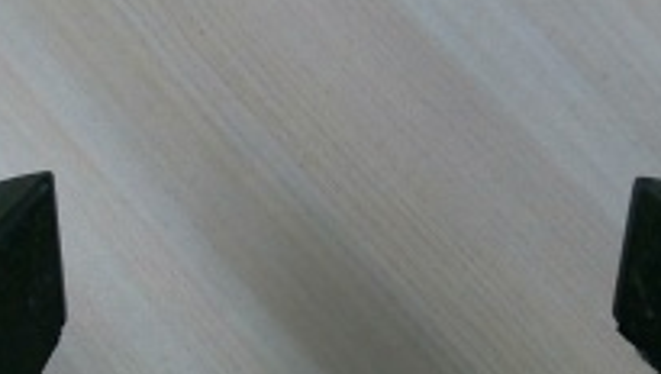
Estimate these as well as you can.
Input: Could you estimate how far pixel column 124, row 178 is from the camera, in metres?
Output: Depth: 0.168m.
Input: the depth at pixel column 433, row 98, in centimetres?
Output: Looks like 17.1cm.
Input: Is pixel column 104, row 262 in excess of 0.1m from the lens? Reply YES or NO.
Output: YES
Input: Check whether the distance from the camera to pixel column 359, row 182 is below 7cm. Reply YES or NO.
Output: NO
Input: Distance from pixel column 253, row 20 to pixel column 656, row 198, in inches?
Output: Just about 4.3in.
